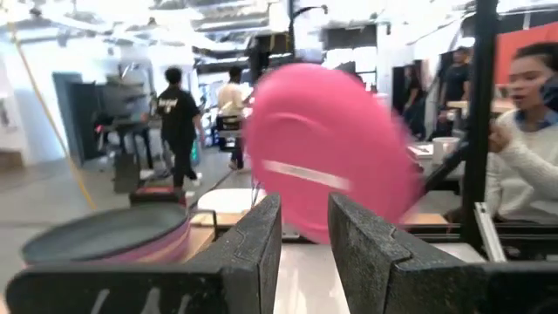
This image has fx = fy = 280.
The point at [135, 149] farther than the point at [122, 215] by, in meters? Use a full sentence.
Along the viewing axis, the point at [135, 149] lies beyond the point at [122, 215] by 3.458 m.
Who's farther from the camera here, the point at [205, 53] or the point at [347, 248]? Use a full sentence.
In terms of distance to the camera, between the point at [205, 53] and the point at [347, 248] the larger belongs to the point at [205, 53].
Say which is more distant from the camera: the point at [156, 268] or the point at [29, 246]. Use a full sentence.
Checking the point at [156, 268] against the point at [29, 246], the farther from the camera turns out to be the point at [29, 246].
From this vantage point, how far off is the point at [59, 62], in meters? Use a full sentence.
The z-distance from the camera to the point at [59, 62] is 4.363 m.
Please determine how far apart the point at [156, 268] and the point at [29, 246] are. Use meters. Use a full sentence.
The direct distance between the point at [156, 268] and the point at [29, 246] works out to 0.435 m.
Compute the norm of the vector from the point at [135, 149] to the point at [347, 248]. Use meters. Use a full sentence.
As the crow flies, the point at [135, 149] to the point at [347, 248] is 4.318 m.
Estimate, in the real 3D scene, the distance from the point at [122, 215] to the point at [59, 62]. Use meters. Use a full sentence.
A string stretched from the point at [122, 215] to the point at [59, 62] would measure 5.332 m.
